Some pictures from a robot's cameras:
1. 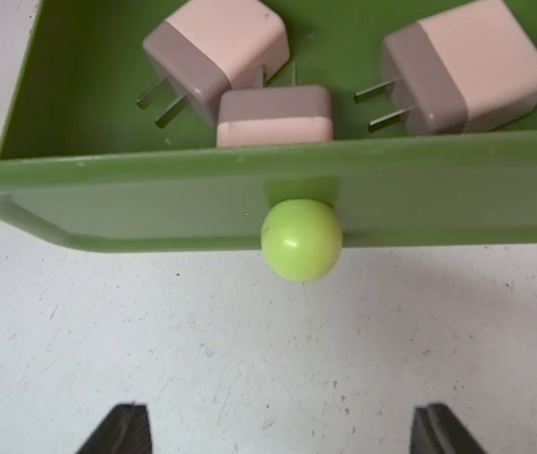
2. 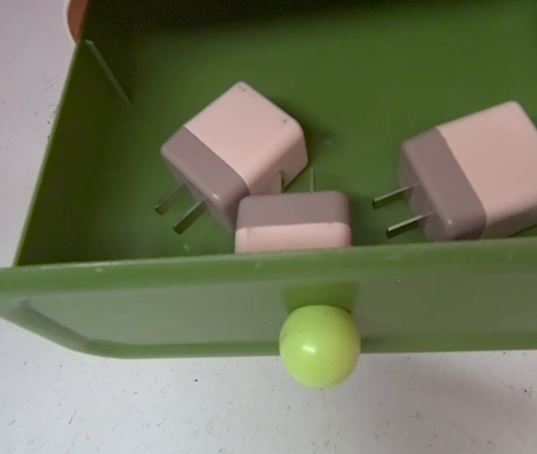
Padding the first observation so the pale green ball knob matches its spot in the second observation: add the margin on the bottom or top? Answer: top
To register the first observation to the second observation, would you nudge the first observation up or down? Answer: down
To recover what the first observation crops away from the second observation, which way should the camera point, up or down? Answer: up
